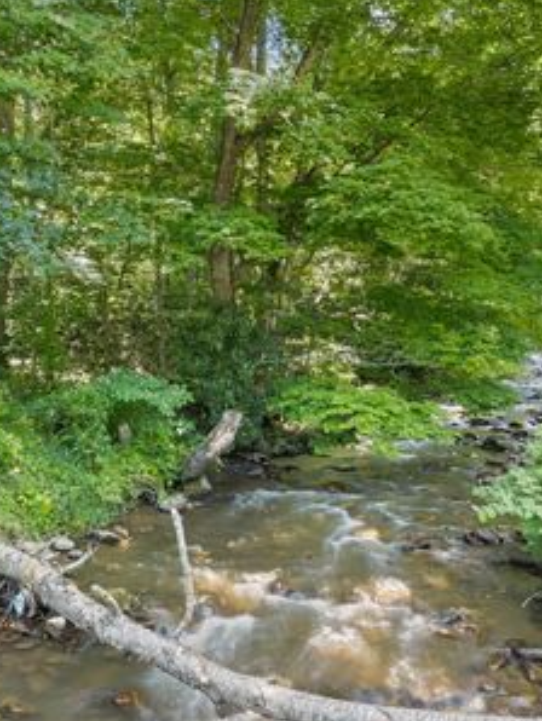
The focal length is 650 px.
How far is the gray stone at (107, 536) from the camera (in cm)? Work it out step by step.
Edge pixels: (88, 537), (127, 537)
Actual size ≈ 40.1 cm
Apparent size = 127 − 88 = 39 px
Depth = focal length × actual size / apparent size = 650 × 40.1 / 39 = 668.3 cm
